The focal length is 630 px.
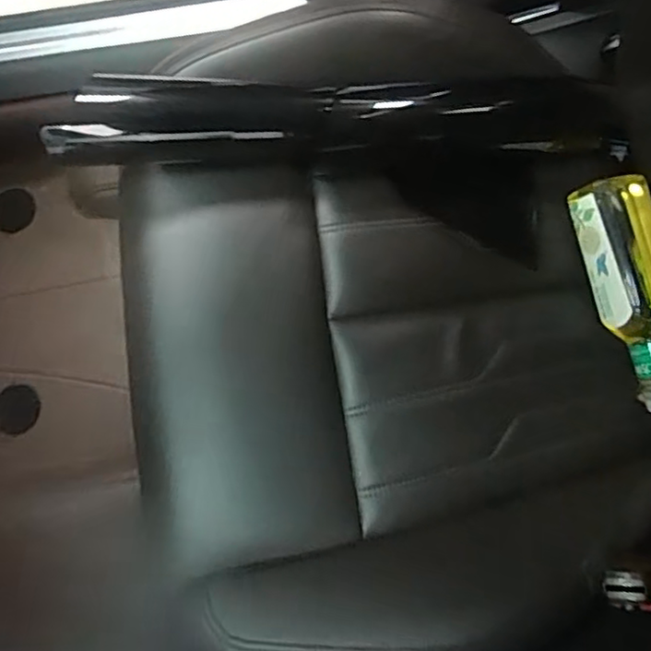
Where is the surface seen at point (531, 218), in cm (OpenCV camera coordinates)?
(19.6, -10.1, 57.6)

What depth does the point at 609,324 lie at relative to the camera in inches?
21.26

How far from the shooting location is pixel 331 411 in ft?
1.750

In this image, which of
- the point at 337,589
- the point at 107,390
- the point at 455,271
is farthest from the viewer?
the point at 107,390

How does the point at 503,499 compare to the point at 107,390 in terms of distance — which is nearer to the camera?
the point at 503,499

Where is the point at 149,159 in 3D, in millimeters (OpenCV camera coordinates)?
(-146, -142, 535)

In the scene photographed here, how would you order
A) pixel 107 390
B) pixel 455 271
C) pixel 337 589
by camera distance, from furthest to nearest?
pixel 107 390
pixel 455 271
pixel 337 589

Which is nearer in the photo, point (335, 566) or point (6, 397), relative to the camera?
point (335, 566)

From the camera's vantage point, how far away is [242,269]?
541 mm

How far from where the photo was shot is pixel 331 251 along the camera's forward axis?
547mm

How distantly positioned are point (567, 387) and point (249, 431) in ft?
0.887

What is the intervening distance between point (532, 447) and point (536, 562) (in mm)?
84

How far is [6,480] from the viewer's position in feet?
2.576

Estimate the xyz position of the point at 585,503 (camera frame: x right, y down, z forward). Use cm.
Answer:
(20.9, 14.0, 51.8)

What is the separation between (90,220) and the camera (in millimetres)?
824

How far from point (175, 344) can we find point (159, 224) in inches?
3.99

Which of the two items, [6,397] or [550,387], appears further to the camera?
[6,397]

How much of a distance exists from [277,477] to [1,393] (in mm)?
449

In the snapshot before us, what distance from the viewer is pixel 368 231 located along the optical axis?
0.548m

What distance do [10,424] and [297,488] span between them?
0.444 metres

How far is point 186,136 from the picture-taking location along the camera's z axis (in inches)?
21.20

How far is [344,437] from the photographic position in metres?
0.532

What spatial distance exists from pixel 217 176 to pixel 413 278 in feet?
0.626
